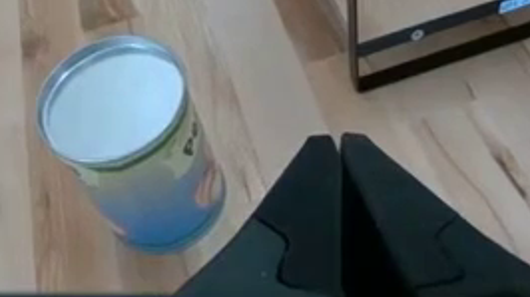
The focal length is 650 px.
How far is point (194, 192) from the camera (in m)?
0.317
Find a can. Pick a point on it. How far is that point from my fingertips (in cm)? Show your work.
Where the fingertips would meet: at (330, 166), depth ≈ 10.9 cm
Can: at (120, 124), depth ≈ 28.1 cm
Ahead = object depth − fingertip depth = 28.1 − 10.9 = 17.2 cm
Right of the fingertips ≈ -7.4 cm
Down from the fingertips ≈ 1.1 cm
Total distance = √(ahead² + right² + down²) = √(17.2² + (-7.4)² + 1.1²) = 18.8 cm
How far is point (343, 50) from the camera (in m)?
0.409
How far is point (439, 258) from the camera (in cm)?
6.5
